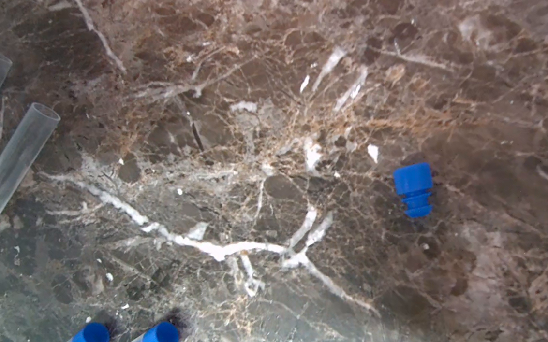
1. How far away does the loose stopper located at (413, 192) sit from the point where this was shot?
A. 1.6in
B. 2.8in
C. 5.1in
C. 5.1in
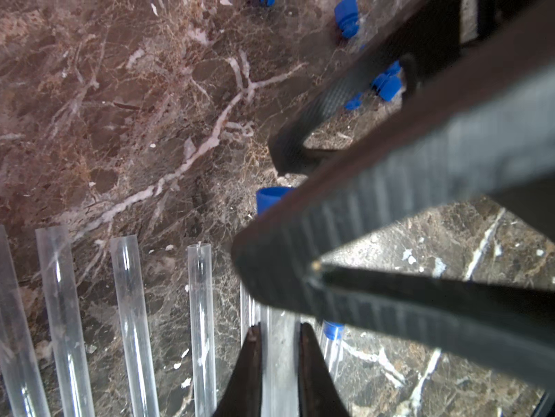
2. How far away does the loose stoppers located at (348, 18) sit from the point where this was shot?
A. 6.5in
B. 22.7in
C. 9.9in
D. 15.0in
A. 6.5in
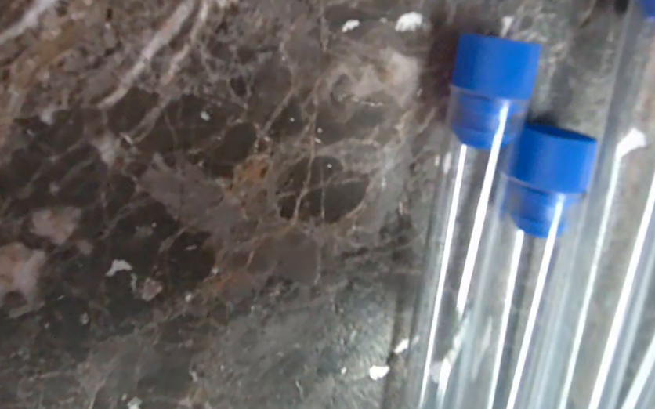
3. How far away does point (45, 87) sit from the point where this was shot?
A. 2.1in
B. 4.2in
B. 4.2in
